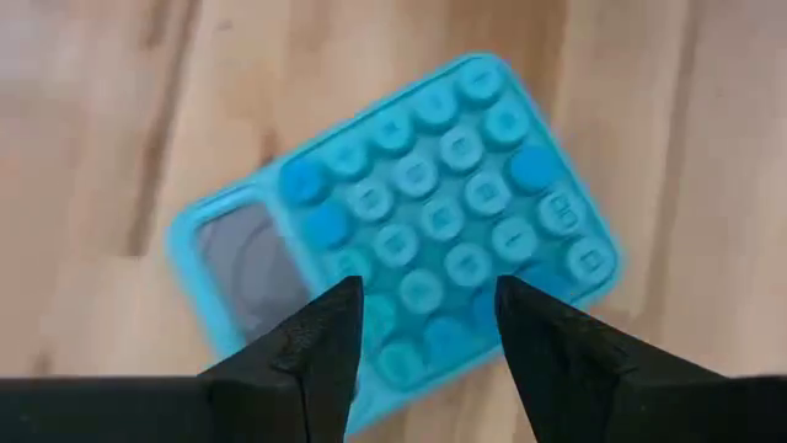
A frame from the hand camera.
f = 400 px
Input: How far are the pincers' tips from the turquoise calculator at [427, 201]? Tell me briefly.
Output: 4.6 centimetres in a straight line.
